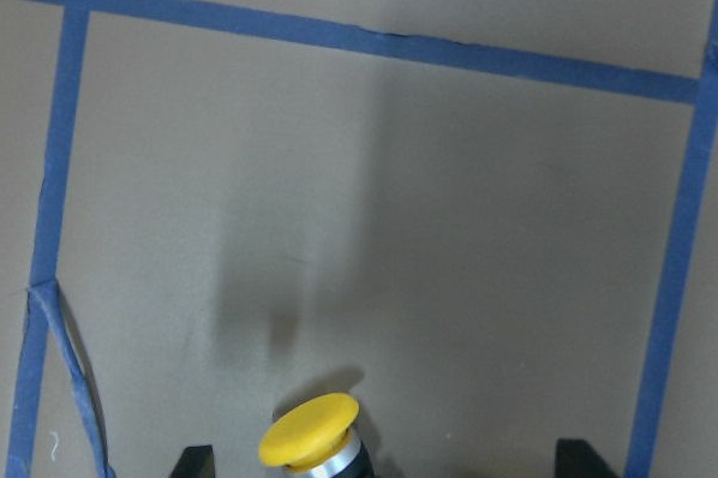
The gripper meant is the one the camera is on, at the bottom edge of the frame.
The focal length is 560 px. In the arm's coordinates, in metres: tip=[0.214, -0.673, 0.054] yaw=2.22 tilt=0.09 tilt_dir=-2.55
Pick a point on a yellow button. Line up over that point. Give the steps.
Yellow button: pixel (311, 432)
Where the gripper would land: (369, 399)
Gap right in the picture ≈ -0.021 m
Gap up in the picture ≈ -0.001 m
Picture right, in the arm's axes = (cos(yaw), sin(yaw)) = (cos(2.22), sin(2.22)) = (-0.605, 0.797)
Picture up, in the arm's axes = (-sin(yaw), cos(yaw)) = (-0.797, -0.605)
Move = gap right × picture right + gap up × picture up = -0.021 × (-0.605, 0.797) + (-0.001) × (-0.797, -0.605) = (0.014, -0.016) m
New position = tip + move = (0.214, -0.673) + (0.014, -0.016) = (0.228, -0.689) m
Distance to move = √(0.014² + (-0.016)²) = 0.021 m
Lined up before the move (within 0.02 m)? 0.021 ≥ 0.02, so no
